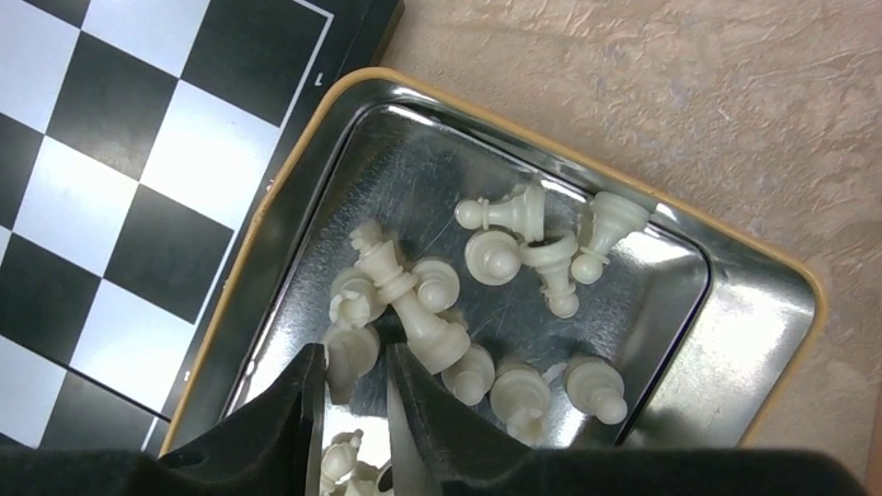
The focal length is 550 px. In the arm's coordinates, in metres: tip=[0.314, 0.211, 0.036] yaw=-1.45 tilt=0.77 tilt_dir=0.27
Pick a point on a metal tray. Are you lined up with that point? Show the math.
Metal tray: pixel (703, 307)
Where the gripper would land if it went straight down: (361, 344)
Gap right in the image ≈ 0.098 m
Gap up in the image ≈ 0.011 m
Image right, in the arm's axes = (cos(yaw), sin(yaw)) = (cos(-1.45), sin(-1.45)) = (0.121, -0.993)
Image up, in the arm's axes = (-sin(yaw), cos(yaw)) = (0.993, 0.121)
Move = gap right × image right + gap up × image up = 0.098 × (0.121, -0.993) + 0.011 × (0.993, 0.121) = (0.023, -0.096) m
Goal = tip + move = (0.314, 0.211) + (0.023, -0.096) = (0.337, 0.115) m
Length of the move = √(0.023² + (-0.096)²) = 0.099 m
Lined up (within 0.02 m)? 0.099 ≥ 0.02, so no
